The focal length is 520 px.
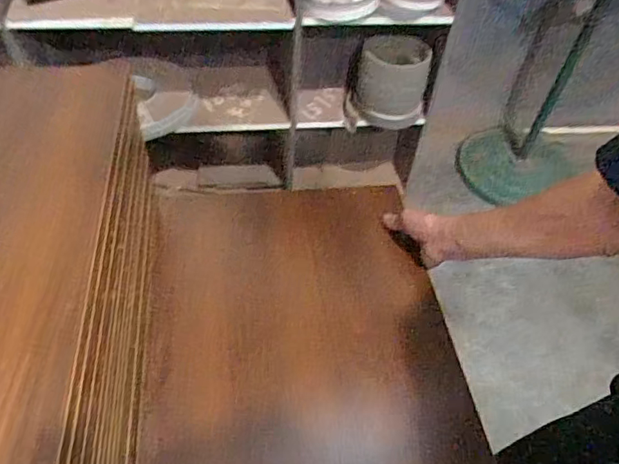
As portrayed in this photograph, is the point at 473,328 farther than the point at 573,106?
No

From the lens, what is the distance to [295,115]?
166.6 cm

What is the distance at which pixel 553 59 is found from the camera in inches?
83.50

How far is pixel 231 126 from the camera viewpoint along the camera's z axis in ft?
5.353

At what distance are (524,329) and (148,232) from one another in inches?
51.69

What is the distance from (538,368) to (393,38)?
1.115 m

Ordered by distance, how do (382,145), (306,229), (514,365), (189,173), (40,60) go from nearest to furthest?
(306,229), (40,60), (514,365), (189,173), (382,145)

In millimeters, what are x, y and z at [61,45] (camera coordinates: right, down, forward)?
(-671, -504, 1390)

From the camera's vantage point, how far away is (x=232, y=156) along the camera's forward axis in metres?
1.803

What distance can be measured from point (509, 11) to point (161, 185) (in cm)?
137.5

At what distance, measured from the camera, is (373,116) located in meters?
1.685

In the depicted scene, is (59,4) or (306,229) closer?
(306,229)

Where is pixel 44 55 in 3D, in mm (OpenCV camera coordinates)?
(-726, -485, 1409)

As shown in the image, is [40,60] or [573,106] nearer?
[40,60]

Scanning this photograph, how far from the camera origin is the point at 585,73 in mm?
2140

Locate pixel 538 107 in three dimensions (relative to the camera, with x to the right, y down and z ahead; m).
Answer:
(0.978, -0.531, 2.245)

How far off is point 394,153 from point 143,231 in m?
1.524

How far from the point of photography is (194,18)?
1.306 m

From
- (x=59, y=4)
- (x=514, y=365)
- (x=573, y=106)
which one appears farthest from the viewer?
(x=573, y=106)

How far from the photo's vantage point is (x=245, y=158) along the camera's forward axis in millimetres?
1836

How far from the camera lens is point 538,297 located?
1.741 metres

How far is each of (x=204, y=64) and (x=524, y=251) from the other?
4.485 feet

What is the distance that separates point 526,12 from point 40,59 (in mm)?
1632
